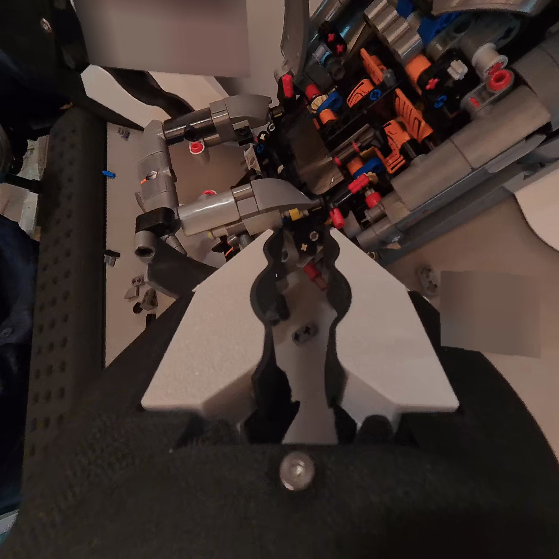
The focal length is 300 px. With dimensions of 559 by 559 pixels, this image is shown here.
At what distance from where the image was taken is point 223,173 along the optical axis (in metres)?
0.234

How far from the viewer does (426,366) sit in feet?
0.230

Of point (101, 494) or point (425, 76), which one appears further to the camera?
point (425, 76)

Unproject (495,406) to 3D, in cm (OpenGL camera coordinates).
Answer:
(4.6, -2.6, -6.2)

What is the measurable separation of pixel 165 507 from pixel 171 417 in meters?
0.018

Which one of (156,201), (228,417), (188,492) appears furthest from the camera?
(156,201)

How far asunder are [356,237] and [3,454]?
455 mm

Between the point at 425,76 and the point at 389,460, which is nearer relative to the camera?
the point at 389,460

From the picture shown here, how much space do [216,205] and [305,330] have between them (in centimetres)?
8.8

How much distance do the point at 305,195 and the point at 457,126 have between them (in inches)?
2.70

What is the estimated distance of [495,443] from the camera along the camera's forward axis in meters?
0.056

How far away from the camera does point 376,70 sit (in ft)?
0.388

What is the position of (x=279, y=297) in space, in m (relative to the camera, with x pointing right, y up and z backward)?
(0.001, -0.010, -0.180)

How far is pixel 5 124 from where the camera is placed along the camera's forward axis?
383 millimetres

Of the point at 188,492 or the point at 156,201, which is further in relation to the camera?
the point at 156,201

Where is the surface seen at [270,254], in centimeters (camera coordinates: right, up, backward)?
(-0.3, 1.0, -11.8)

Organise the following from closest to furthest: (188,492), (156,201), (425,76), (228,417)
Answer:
(188,492)
(228,417)
(425,76)
(156,201)

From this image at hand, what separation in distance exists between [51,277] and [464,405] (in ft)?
1.236

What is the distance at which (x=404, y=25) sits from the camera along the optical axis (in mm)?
102

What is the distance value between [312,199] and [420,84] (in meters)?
0.061

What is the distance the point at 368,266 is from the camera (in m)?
0.104

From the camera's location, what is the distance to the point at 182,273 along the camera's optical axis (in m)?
0.135

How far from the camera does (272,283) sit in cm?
10.9
